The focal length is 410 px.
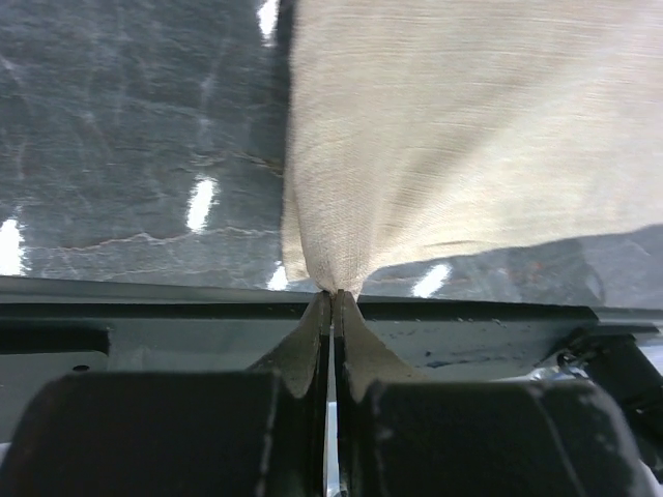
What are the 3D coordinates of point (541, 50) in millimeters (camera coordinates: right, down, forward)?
(67, -66, 133)

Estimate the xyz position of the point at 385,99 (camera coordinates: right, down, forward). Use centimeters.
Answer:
(1.5, -4.8, 12.9)

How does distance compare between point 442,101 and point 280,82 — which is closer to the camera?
point 280,82

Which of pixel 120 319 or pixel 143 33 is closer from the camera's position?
pixel 143 33

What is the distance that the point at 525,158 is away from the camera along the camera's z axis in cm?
17.1

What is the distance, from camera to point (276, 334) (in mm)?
224

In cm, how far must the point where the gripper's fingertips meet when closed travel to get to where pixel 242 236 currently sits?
4.4

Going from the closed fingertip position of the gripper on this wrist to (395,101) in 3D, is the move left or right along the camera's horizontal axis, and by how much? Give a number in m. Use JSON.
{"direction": "right", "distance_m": 0.020}

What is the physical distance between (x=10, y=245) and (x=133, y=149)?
0.180 feet

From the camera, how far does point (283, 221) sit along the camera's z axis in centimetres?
15.9

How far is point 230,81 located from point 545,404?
10.8cm

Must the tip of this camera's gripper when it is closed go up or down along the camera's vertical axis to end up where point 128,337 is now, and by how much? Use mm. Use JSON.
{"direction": "down", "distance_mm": 21}

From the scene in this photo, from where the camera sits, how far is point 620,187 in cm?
21.2

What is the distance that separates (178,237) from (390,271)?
10.7cm

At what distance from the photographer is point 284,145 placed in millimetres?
132

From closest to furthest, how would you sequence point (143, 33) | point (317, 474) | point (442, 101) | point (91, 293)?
1. point (317, 474)
2. point (143, 33)
3. point (442, 101)
4. point (91, 293)

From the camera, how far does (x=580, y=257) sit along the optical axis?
0.27 meters

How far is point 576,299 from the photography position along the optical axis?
338 millimetres

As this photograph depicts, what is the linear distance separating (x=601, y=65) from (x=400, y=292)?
139 mm

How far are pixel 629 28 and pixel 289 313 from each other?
183 mm

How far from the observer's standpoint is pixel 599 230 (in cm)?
24.6

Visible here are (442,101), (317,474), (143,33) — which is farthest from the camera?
(442,101)

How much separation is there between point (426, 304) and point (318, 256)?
0.14 metres

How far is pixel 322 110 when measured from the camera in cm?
12.5

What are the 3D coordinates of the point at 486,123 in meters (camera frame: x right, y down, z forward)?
(0.055, -0.047, 0.150)

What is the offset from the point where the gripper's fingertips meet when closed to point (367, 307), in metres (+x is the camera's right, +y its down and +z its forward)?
(0.019, 0.015, 0.091)

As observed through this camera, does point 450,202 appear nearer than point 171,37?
No
